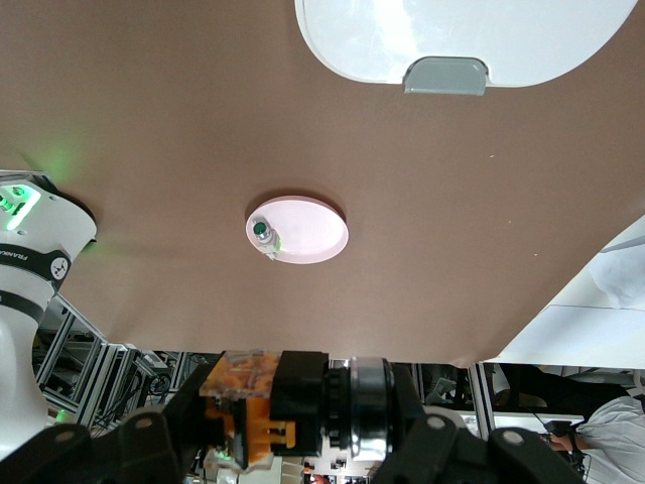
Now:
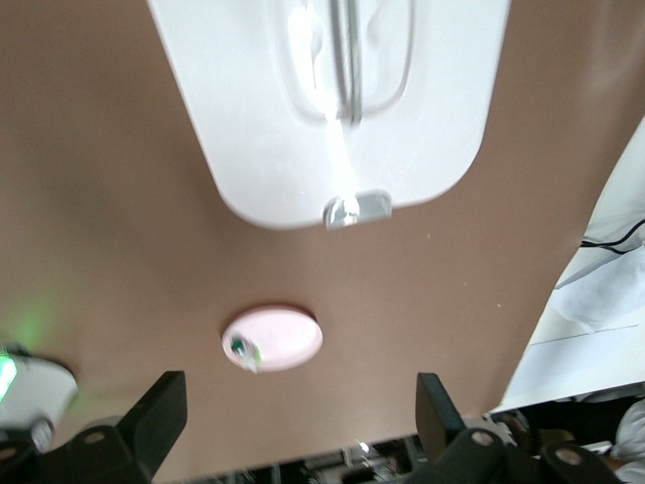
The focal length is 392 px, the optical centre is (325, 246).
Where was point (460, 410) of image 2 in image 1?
[456, 352]
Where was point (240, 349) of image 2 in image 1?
[262, 234]
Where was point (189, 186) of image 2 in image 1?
[250, 27]
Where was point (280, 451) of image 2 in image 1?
[276, 346]
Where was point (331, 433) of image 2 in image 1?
[327, 340]
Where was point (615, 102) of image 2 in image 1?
out of view
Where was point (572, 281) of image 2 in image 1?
[622, 248]
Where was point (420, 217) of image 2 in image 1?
[491, 132]
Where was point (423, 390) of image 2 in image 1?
on the gripper
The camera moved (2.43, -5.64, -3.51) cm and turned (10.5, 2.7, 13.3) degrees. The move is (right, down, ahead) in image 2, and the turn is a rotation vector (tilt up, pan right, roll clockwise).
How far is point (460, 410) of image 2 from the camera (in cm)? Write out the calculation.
Match in image 1: (456, 352)
Lens distortion: small
With the camera's turn undone = (456, 352) rotated by (-10.5, -2.7, -13.3) degrees = (473, 397)
Parallax in x = 473 - 460 = 13 px
Pixels from centre = 473 - 325 = 148 px
Depth = (focal length · move right - pixels from centre · move ahead) / parallax = (392 · 2.43 - 148 · (-3.51)) / 13 = (952.56 - (-519.48)) / 13 = 1472.04 / 13 = 113.2 cm
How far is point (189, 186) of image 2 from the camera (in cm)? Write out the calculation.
Match in image 1: (250, 27)
Lens distortion: small
With the camera's turn undone = (250, 27) rotated by (-10.5, -2.7, -13.3) degrees = (200, 134)
Parallax in y = 134 - 186 = -52 px
Pixels from centre = 134 - 246 = -112 px
Depth = (focal length · move down - pixels from centre · move ahead) / parallax = (392 · (-5.64) - (-112) · (-3.51)) / (-52) = (-2210.88 - 393.12) / (-52) = -2604 / (-52) = 50.1 cm
